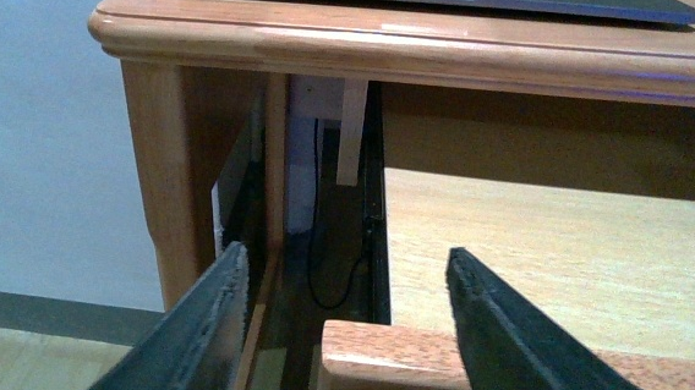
lateral offset of the desk leg located at (163, 179) from the gripper fingers?
[a] 104 millimetres left [b] 104 millimetres right
a

Project the fingertip-to-desk leg located at (163, 179) vector onto the approach axis: how long is it?
[a] 97 millimetres [b] 207 millimetres
b

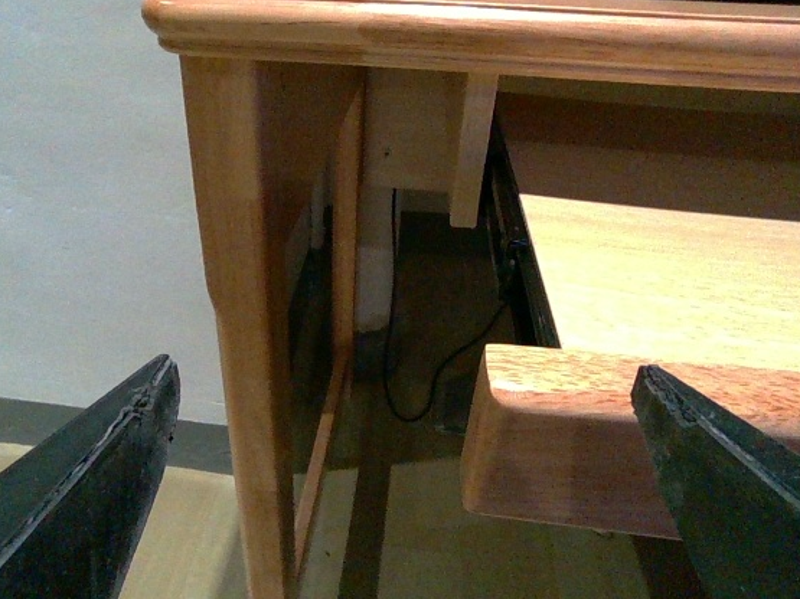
lateral offset of the desk leg located at (247, 341) from the gripper fingers?
[a] 76 millimetres left [b] 76 millimetres right
a

Project the fingertip-to-desk leg located at (247, 341) vector onto the approach axis: how long is it?
[a] 84 millimetres [b] 211 millimetres [c] 53 millimetres [d] 133 millimetres
b

